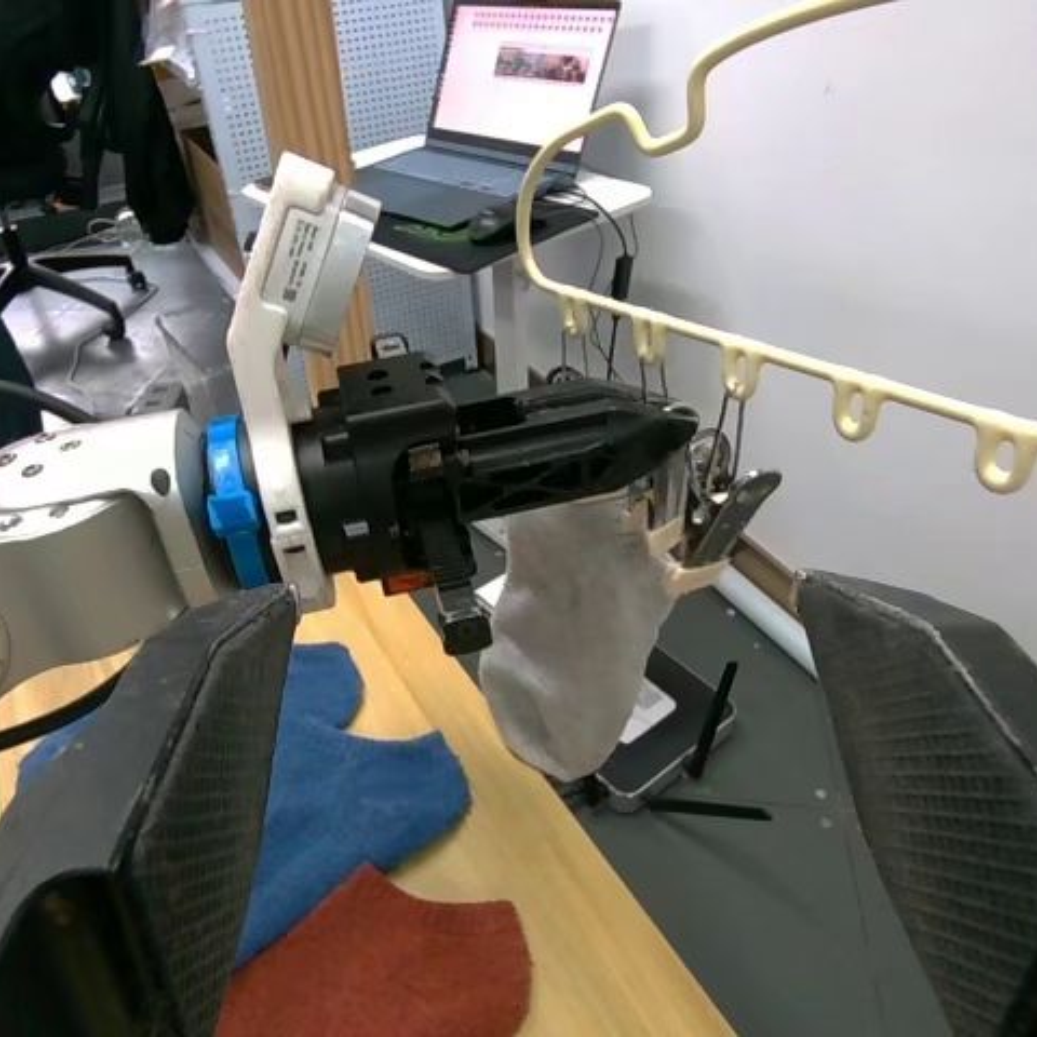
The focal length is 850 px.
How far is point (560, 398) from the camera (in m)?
0.247
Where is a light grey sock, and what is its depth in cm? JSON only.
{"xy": [586, 603], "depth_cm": 30.0}
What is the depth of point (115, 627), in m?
0.217
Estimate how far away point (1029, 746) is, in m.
0.065
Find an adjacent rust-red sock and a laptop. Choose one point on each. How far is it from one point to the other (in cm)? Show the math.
Adjacent rust-red sock: pixel (383, 962), depth: about 34.6 cm
Laptop: pixel (523, 59), depth: about 127.9 cm
Gap across the image: about 87.9 cm
Depth gap = 127.9 - 34.6 = 93.3 cm
Straight-line distance = sqrt(gap across the image^2 + depth gap^2) = sqrt(87.9^2 + 93.3^2) = 128.2 cm
